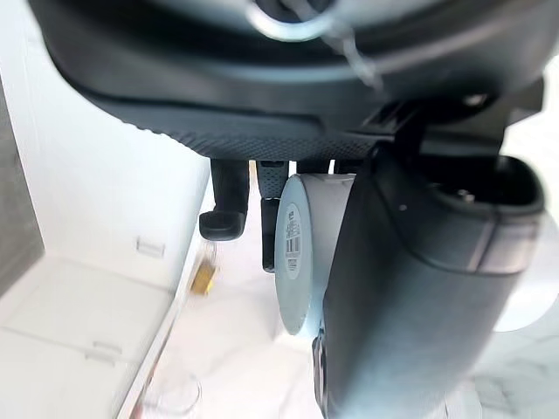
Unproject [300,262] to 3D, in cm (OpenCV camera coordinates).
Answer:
(0.3, 1.5, 10.3)

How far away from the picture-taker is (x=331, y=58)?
4.7 centimetres

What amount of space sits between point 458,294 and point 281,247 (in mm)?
92

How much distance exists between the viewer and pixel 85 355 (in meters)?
1.168

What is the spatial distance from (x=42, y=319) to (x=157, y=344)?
51.3cm

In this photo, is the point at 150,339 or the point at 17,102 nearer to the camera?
the point at 17,102

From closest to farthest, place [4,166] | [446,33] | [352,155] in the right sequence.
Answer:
[446,33] → [352,155] → [4,166]

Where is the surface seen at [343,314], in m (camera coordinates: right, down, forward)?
(0.013, 0.023, 0.067)

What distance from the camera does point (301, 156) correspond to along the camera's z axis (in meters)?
0.101

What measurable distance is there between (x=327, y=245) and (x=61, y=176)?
1.371 m

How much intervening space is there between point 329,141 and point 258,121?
0.089ft

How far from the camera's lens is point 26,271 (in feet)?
4.106

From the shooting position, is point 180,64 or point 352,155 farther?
point 352,155

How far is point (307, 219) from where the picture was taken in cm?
9.8

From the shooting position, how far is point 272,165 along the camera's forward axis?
0.455ft

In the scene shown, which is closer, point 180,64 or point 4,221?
point 180,64

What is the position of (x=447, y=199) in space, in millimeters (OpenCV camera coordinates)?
(26, -4, 44)

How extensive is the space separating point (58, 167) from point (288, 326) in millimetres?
1324

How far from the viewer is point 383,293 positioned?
52 mm

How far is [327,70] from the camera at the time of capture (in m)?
0.048

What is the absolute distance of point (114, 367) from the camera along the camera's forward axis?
3.897ft

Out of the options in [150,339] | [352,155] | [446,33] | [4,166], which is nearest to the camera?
[446,33]
